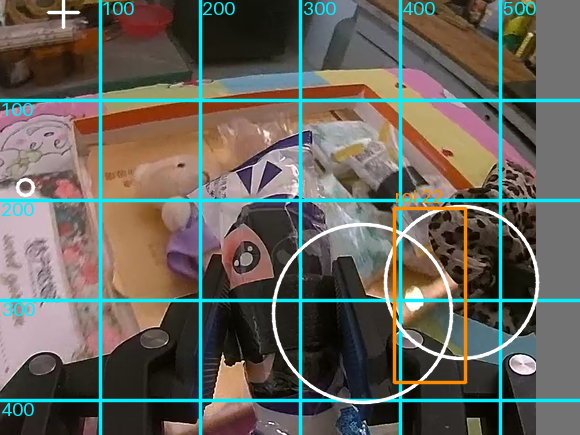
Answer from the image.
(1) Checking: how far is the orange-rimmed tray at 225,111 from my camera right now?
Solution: 32.2 centimetres
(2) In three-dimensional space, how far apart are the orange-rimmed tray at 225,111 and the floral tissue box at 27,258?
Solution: 21.7 centimetres
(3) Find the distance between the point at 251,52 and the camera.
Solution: 204.3 centimetres
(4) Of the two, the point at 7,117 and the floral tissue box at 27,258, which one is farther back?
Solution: the point at 7,117
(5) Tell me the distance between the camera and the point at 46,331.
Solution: 13.7 centimetres
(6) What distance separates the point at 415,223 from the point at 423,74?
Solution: 39.3 centimetres
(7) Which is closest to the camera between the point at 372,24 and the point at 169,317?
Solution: the point at 169,317
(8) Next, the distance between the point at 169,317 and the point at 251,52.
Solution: 217.7 centimetres
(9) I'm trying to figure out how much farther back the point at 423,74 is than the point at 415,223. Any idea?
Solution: 28.5 centimetres
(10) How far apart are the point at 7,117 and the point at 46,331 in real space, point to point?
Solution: 25.2 centimetres
